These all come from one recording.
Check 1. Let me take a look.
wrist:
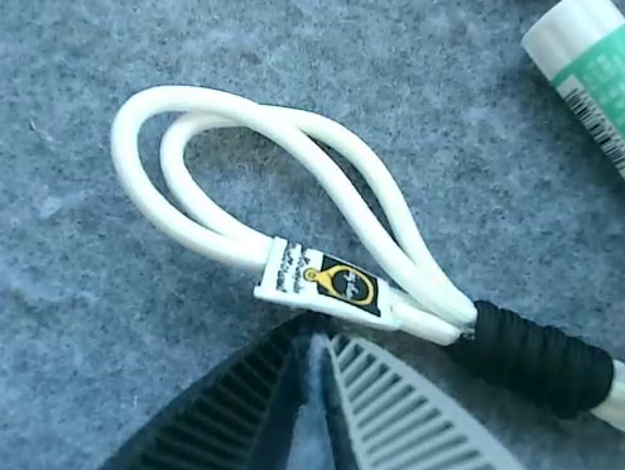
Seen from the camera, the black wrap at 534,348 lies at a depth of 14 centimetres.
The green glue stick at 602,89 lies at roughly 14 centimetres from the camera.
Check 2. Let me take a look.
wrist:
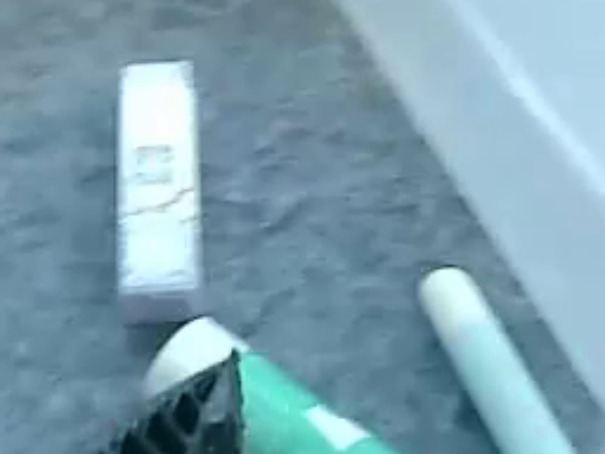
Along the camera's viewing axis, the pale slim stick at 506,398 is 22 centimetres out.
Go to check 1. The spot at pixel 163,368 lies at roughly 16 centimetres from the camera.
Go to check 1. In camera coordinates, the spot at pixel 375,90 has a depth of 15 centimetres.
